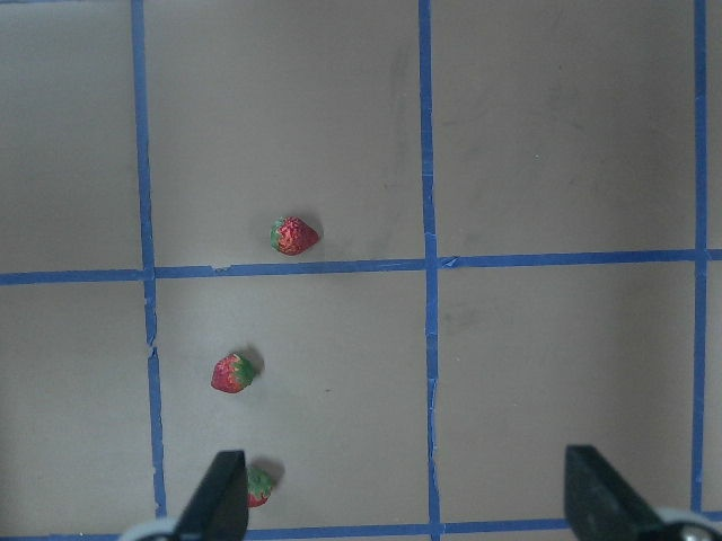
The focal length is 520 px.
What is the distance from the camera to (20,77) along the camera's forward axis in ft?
1.438

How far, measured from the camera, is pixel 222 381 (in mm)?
436

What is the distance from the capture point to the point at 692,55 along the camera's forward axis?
444 millimetres

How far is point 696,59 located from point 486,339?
0.299 m

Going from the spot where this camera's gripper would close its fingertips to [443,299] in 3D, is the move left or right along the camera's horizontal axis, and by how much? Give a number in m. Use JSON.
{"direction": "right", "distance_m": 0.058}

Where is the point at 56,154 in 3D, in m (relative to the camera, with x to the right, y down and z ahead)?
(-0.259, -0.100, 0.443)

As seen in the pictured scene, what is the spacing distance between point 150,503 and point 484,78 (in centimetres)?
47.0

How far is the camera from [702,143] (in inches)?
17.66

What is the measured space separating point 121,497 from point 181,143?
1.032ft

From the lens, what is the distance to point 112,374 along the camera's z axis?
45.4 cm

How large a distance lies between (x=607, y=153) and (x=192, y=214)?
1.179ft

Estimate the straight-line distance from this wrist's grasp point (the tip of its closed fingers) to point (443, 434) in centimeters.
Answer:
31.9

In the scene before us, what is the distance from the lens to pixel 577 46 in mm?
442

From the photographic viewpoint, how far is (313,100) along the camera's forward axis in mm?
443

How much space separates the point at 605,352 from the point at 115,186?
0.447 meters

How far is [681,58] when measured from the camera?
44.4 centimetres

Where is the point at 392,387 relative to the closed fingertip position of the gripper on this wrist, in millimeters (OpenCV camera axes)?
(14, 43, 299)

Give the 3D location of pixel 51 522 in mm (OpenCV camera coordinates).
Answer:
(-276, 222, 462)

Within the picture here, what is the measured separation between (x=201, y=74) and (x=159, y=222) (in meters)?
0.130

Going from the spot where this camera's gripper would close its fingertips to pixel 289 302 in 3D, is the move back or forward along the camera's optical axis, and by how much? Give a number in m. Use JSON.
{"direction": "forward", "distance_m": 0.294}

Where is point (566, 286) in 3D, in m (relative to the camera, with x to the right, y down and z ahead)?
(0.178, 0.013, 0.456)

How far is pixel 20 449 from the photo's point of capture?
0.457 meters
